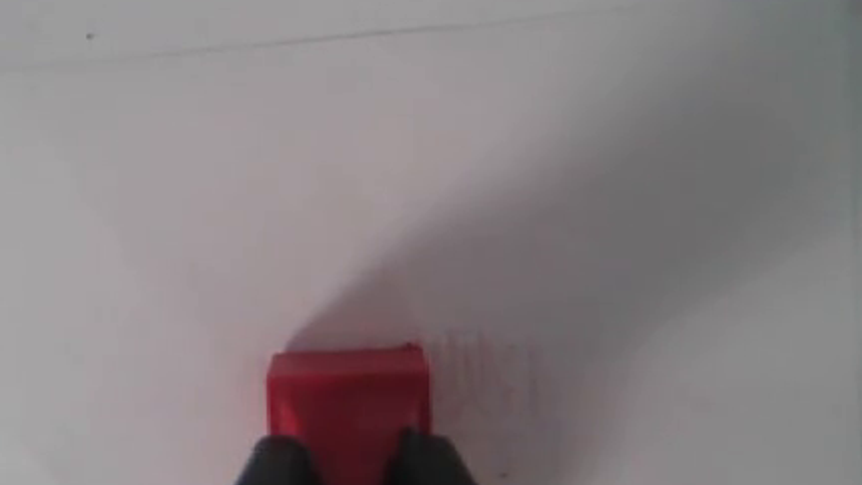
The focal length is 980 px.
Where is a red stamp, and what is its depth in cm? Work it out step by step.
Location: (345, 397)
Edges: (270, 432), (430, 421)
Size in the image = sqrt((430 - 270)^2 + (432 - 421)^2) = 160 px
Real size ≈ 2.0 cm
Depth = focal length * real size / size in the image = 980 * 2.0 / 160 = 12.2 cm
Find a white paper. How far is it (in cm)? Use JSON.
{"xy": [121, 311], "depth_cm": 12.6}
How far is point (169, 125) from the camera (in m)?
0.123
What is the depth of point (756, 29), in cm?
12.2
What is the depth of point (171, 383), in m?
0.128
